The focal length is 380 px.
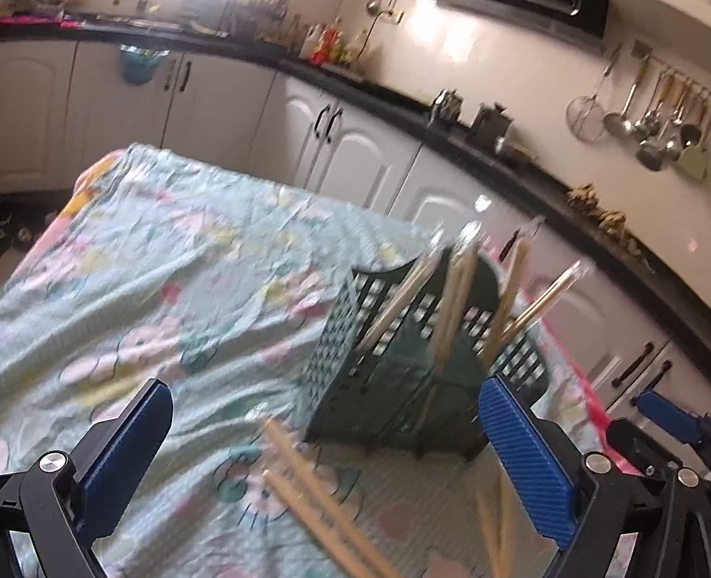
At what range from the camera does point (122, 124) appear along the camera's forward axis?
43.43 inches

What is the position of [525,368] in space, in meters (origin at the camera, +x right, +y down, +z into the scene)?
(0.151, 0.069, 0.307)

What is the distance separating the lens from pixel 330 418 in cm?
26.6

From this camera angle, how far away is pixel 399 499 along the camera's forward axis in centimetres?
26.4

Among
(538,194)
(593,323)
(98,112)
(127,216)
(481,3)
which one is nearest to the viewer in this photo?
(127,216)

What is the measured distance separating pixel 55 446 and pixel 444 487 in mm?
303

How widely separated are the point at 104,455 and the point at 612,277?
81.7 cm

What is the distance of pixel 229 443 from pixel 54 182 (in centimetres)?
140.7

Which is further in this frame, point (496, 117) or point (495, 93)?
point (495, 93)

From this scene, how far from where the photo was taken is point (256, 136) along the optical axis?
1.520 metres

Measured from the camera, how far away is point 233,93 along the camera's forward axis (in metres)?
1.317

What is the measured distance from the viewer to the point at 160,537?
167 mm

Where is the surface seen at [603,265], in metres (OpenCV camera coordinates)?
(0.507, -0.043, 0.650)

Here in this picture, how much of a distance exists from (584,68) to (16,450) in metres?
1.629

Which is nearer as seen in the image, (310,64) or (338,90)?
(338,90)

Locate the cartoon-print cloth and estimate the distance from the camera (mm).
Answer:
(125, 284), 314 mm

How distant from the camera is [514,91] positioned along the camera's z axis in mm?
1231

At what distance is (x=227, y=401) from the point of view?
0.896 ft
